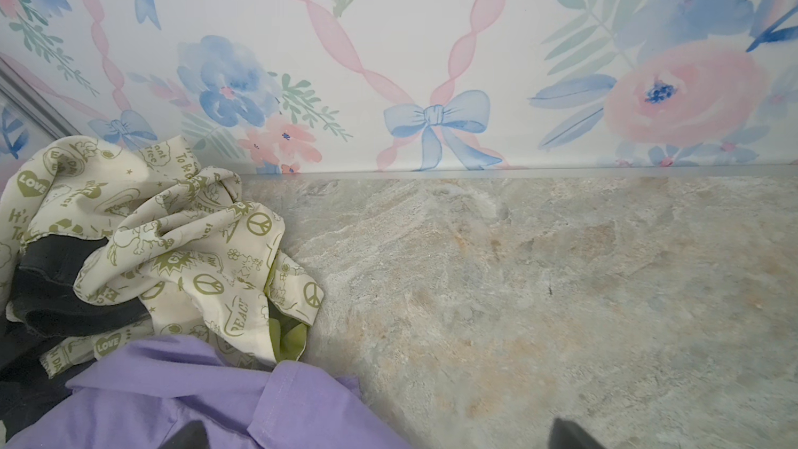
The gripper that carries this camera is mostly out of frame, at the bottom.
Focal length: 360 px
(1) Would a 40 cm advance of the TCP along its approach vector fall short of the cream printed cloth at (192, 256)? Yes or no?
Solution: No
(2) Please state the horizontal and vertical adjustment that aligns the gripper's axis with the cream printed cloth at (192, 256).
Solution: The in-plane displacement from the gripper axis to the cream printed cloth at (192, 256) amounts to 204 mm to the left and 111 mm down.
